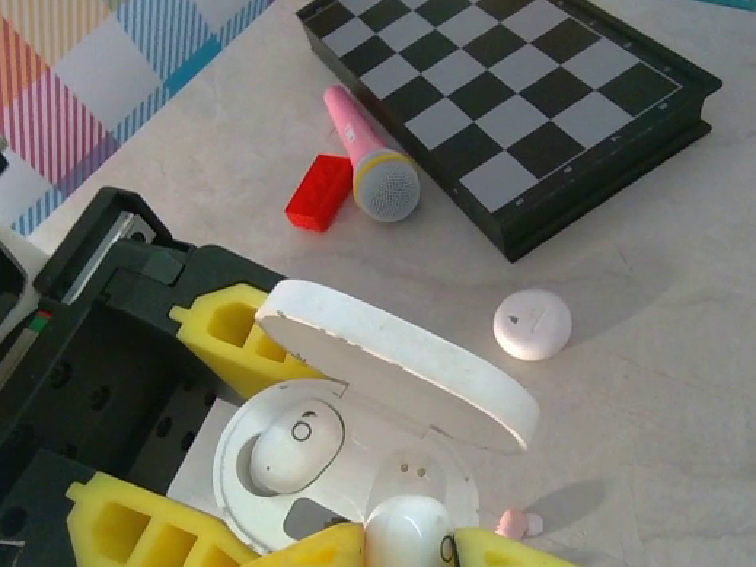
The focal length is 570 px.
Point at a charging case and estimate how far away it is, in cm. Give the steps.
Pixel: (380, 392)
Edges: (247, 401), (476, 491)
Span in the image = √((476 − 247)² + (491 − 401)²) = 246 px
Actual span ≈ 5.4 cm
Distance from the camera = focal length × actual span / span in the image = 570 × 5.4 / 246 = 12.5 cm
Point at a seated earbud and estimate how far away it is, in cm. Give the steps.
Pixel: (296, 443)
Edges: (256, 488), (334, 409)
Span in the image = √((334 − 256)² + (488 − 409)²) = 111 px
Actual span ≈ 2.3 cm
Distance from the camera = focal length × actual span / span in the image = 570 × 2.3 / 111 = 11.8 cm
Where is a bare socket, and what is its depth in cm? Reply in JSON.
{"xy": [411, 471], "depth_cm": 12.1}
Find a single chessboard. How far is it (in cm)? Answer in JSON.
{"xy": [525, 92], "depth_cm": 42.7}
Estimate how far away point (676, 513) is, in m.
0.310
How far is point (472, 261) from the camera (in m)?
0.421
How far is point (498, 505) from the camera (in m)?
0.337
